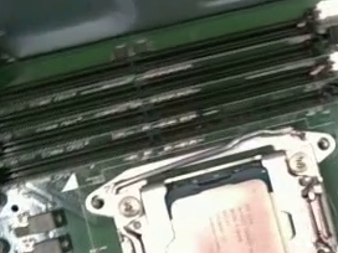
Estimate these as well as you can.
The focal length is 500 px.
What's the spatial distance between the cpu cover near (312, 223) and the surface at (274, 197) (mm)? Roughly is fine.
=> 19 mm.
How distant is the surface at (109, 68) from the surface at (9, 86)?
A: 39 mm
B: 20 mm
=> A
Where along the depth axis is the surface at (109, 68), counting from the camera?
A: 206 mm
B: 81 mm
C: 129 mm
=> A
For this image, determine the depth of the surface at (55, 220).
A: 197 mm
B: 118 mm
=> A
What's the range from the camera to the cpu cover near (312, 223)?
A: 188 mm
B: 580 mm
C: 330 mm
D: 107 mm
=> A
